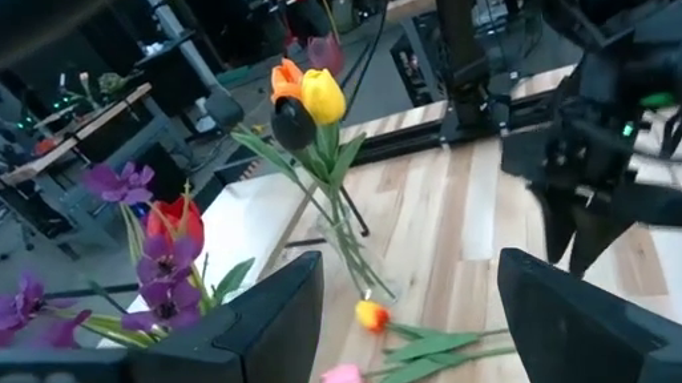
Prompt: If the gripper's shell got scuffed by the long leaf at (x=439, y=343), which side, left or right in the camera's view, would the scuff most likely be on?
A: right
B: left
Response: A

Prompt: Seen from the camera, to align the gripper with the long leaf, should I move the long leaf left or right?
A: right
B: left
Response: B

